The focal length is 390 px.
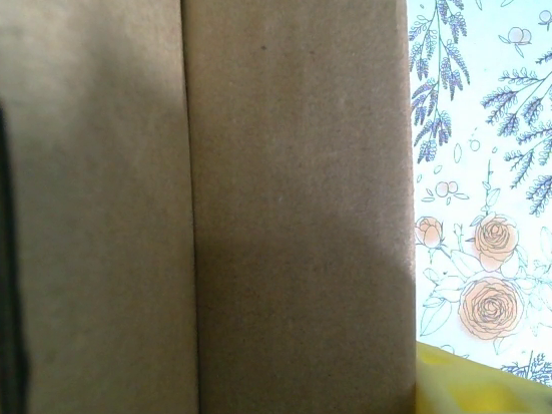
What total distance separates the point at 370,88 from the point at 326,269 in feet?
0.109

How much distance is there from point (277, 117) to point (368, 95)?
1.7 cm

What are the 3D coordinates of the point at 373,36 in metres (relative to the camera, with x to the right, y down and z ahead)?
(0.017, -0.031, 0.070)

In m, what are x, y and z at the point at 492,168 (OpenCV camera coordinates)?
(0.127, -0.022, 0.223)

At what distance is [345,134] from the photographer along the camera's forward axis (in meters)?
0.070

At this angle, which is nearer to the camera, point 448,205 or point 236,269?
point 236,269

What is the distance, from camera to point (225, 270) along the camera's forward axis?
0.236ft

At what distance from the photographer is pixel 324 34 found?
71 mm

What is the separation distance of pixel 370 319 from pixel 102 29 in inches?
2.39

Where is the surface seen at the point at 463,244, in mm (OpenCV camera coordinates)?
(110, 22, 222)

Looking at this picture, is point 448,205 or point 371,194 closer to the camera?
point 371,194

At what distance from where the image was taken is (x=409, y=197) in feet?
0.227

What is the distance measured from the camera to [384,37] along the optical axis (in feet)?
0.230

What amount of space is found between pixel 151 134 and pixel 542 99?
24.4 cm

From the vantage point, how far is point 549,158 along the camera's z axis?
0.220m

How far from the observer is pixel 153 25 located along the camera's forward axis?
0.211 feet

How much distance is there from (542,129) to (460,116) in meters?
0.049

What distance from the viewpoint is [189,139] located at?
0.240 feet

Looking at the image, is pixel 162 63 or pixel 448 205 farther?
pixel 448 205

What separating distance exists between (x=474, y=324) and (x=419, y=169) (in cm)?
9.6

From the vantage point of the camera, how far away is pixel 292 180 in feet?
0.231
